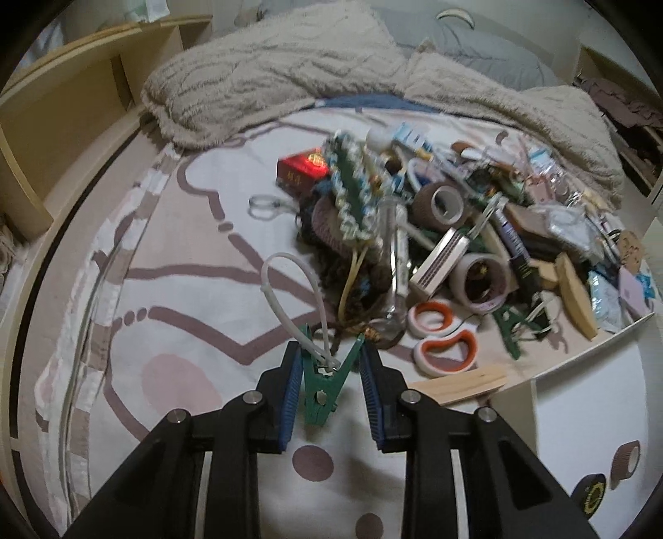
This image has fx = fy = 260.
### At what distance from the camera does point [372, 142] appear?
27.3 centimeters

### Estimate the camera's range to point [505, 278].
16.1 centimeters

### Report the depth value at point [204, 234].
20.2 centimeters

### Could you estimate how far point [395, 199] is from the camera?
19.7 centimeters

